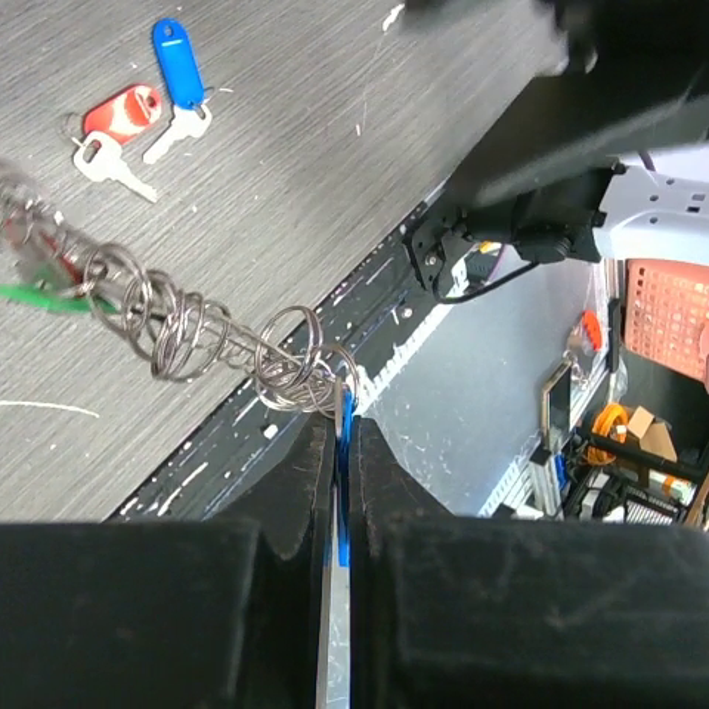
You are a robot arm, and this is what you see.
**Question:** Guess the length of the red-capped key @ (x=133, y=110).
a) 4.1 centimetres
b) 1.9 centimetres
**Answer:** a

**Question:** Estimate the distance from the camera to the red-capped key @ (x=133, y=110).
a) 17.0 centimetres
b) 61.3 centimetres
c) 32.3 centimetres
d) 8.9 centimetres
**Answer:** c

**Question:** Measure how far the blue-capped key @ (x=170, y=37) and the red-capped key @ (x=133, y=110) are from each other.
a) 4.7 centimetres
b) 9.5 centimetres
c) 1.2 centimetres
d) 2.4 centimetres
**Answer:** a

